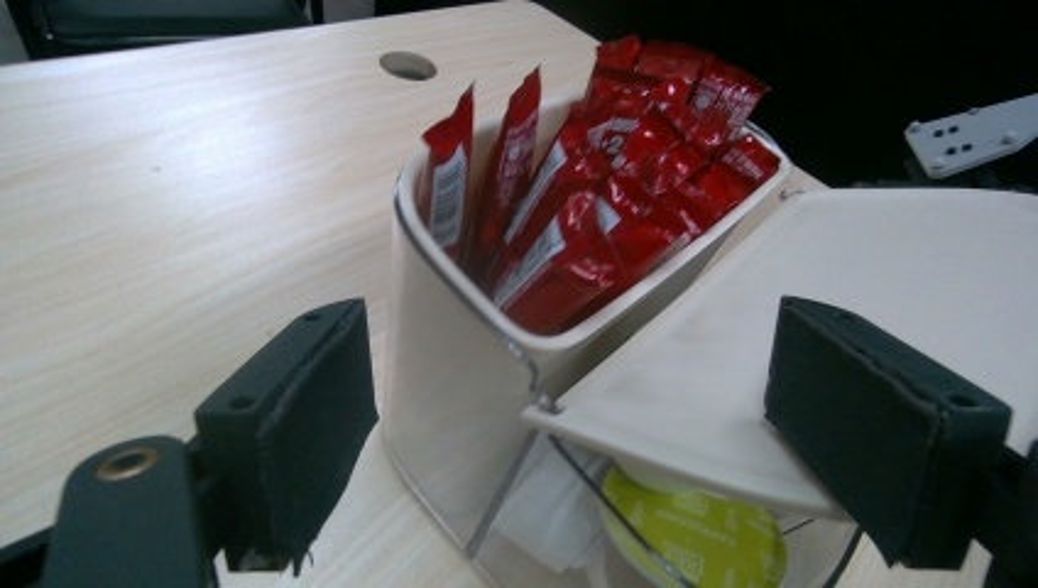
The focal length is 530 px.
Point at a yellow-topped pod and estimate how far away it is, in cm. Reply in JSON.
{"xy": [691, 540], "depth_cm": 14.6}
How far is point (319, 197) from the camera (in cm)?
32.8
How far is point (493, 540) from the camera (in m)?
0.190
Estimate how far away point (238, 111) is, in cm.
36.2
